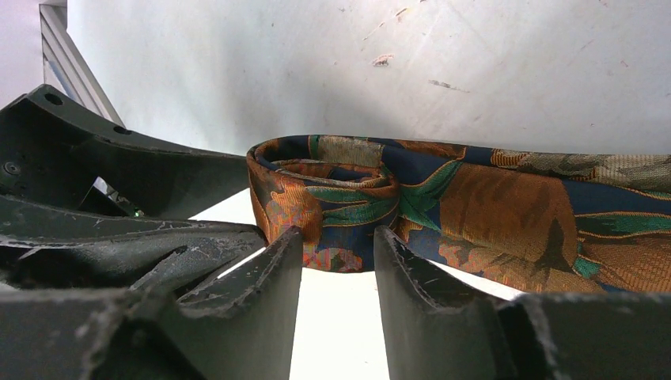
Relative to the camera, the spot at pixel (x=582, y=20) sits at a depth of 0.106 metres.
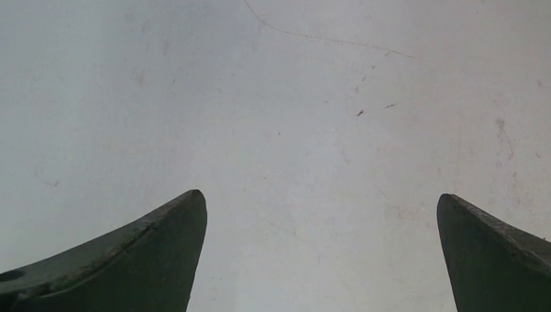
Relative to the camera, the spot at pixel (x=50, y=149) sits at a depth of 0.292 metres.
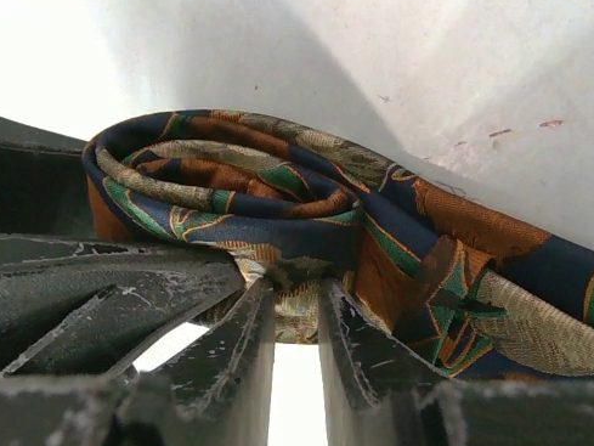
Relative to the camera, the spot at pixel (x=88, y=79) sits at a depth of 0.245 metres.
